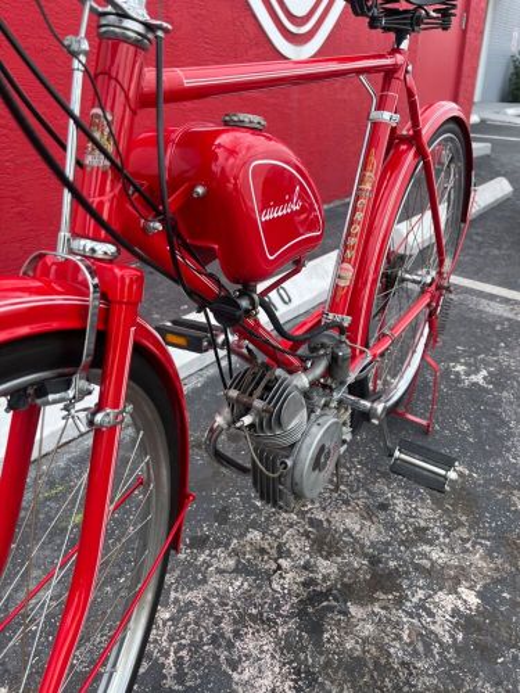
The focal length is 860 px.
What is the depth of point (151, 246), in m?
1.172
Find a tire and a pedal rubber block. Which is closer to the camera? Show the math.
Tire: pixel (416, 265), depth ≈ 187.2 cm
Pedal rubber block: pixel (419, 470), depth ≈ 157.9 cm
Depths: 157.9 < 187.2
Closer to the camera: pedal rubber block
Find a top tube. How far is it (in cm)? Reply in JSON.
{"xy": [262, 76], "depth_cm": 117.0}
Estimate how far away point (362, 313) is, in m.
1.490
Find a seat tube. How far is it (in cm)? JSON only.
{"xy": [365, 196], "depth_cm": 145.4}
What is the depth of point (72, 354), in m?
0.987
